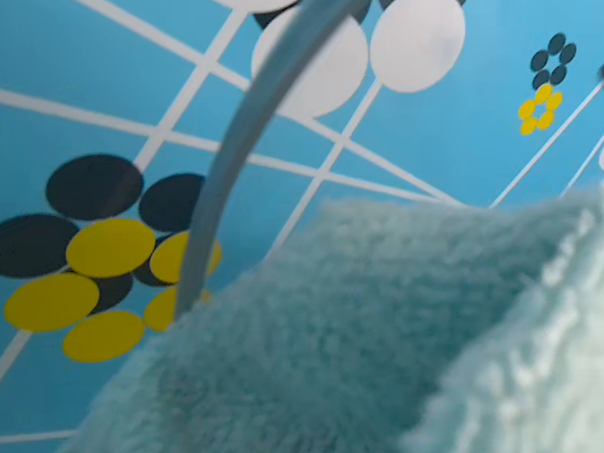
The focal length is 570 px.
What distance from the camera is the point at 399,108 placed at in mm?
314

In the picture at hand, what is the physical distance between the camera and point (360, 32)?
0.278 meters

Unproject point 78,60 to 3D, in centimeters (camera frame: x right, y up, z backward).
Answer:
(-7.5, 5.7, -25.2)

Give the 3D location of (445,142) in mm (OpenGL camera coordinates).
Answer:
(85, 48, -342)

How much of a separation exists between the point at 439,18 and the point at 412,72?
0.030 metres

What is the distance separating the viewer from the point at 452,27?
29.1 centimetres

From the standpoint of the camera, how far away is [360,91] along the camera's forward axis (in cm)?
29.9

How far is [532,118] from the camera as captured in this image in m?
0.358

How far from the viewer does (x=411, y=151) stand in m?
0.338

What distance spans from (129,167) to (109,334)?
0.098 m

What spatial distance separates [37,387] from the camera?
1.151 feet

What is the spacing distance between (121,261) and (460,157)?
187mm

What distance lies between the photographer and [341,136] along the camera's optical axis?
0.314 m

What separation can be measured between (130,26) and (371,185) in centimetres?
14.6

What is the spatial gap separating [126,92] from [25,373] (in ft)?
0.490

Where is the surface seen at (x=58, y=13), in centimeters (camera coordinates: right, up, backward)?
(-7.7, 6.9, -24.0)

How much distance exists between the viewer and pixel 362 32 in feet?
0.912

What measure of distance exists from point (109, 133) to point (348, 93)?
101mm
